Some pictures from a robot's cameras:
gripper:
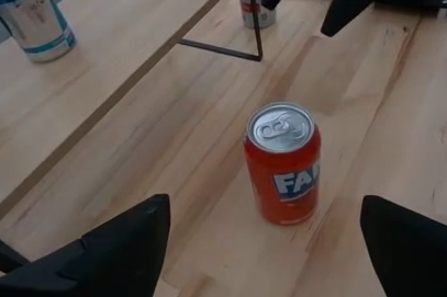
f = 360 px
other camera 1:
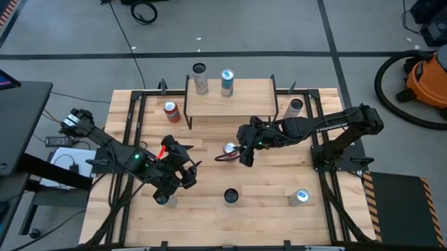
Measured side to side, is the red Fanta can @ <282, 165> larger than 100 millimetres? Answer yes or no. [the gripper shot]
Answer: No
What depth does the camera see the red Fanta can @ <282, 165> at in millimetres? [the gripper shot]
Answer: 280 millimetres
